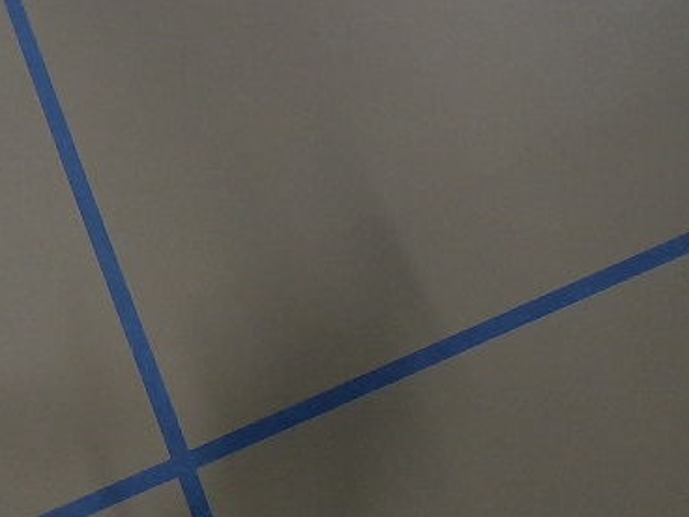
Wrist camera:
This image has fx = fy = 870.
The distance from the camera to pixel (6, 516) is 0.456 m.
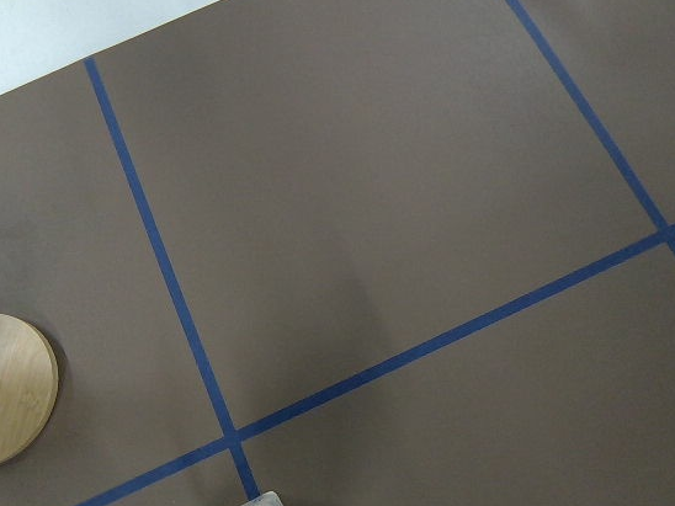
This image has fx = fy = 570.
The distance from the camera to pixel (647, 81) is 0.526 m.
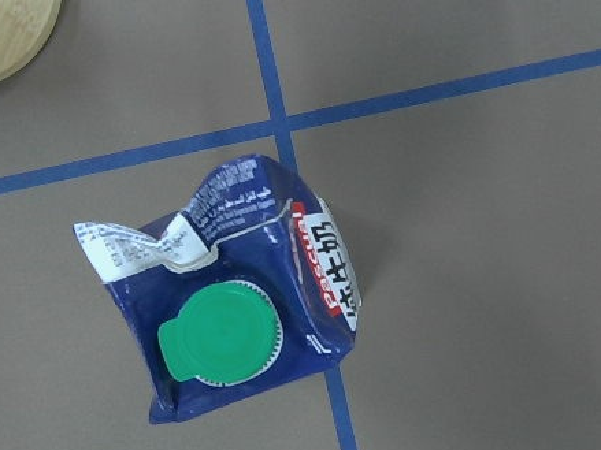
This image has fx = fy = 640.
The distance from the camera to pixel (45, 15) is 0.409 m.
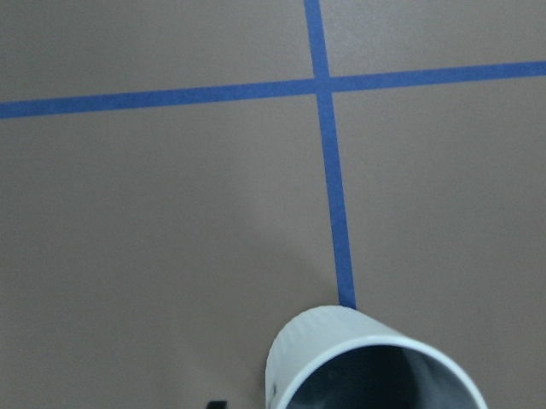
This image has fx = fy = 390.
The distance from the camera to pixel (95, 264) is 0.231 m.
